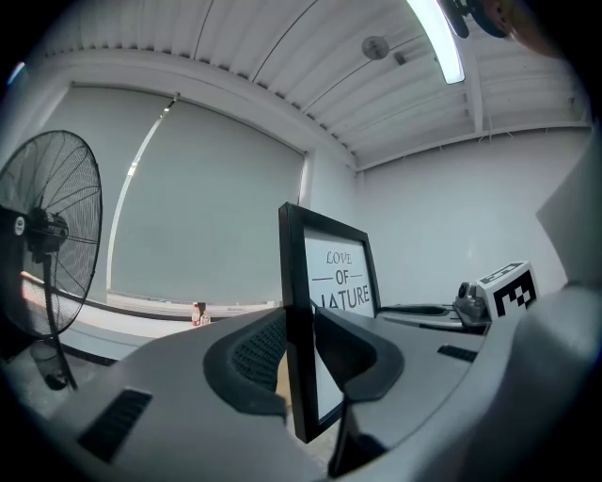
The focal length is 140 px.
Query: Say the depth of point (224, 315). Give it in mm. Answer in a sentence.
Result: Measured from the camera, point (224, 315) is 1386 mm away.
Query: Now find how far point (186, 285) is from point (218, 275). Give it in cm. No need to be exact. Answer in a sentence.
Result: The vector from point (218, 275) to point (186, 285) has a length of 34 cm.
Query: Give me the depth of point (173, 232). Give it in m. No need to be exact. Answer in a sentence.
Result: Seen from the camera, point (173, 232) lies at a depth of 1.08 m.
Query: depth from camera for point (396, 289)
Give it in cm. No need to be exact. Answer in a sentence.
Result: In this image, the depth of point (396, 289) is roughly 197 cm.
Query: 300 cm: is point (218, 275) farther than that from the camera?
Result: No
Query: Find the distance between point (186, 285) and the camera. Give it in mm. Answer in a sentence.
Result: Along the camera's viewing axis, point (186, 285) is 1133 mm out.
